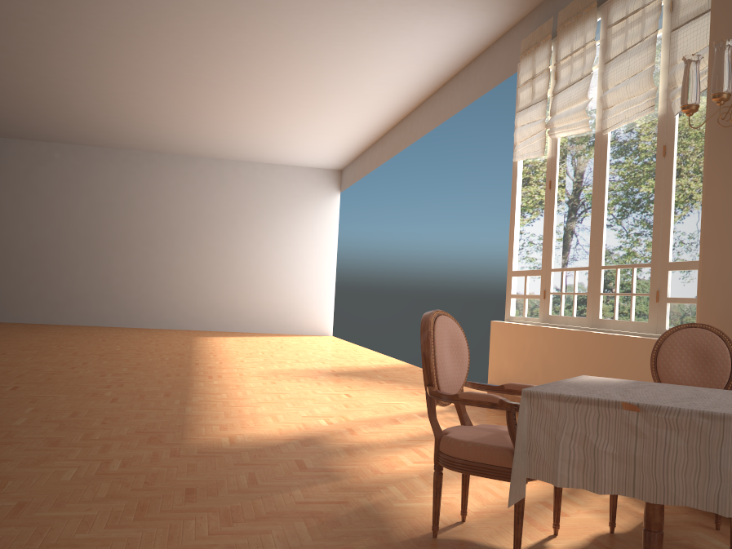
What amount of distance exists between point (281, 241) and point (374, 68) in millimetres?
8039

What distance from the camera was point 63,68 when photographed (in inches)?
410

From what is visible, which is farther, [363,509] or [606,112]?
[606,112]

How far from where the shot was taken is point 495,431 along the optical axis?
305 cm

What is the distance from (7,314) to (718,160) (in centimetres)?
1549

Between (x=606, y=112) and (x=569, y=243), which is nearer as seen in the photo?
(x=606, y=112)

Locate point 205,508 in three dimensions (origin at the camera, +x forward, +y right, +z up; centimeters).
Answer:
(318, -71, -103)

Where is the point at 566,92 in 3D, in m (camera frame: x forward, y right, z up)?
(6.29, 1.74, 1.58)

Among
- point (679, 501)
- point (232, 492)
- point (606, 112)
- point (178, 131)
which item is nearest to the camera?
point (679, 501)

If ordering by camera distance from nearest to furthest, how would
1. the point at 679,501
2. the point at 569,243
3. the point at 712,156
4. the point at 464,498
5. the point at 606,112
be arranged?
1. the point at 679,501
2. the point at 464,498
3. the point at 712,156
4. the point at 606,112
5. the point at 569,243

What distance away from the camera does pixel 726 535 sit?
3.18 metres

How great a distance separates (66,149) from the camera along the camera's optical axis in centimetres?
1611

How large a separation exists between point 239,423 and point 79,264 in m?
12.2

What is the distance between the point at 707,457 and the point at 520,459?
1.95ft

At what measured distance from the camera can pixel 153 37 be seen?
892 cm

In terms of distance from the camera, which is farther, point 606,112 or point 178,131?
point 178,131

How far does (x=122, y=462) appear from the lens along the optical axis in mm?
3937

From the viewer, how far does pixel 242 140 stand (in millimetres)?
14703

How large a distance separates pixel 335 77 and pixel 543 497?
7.65 m

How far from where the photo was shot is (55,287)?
1600 cm

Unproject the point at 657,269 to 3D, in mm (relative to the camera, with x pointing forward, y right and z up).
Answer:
(4947, 1999, 33)

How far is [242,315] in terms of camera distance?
1689 cm

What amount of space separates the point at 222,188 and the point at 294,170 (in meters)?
1.73
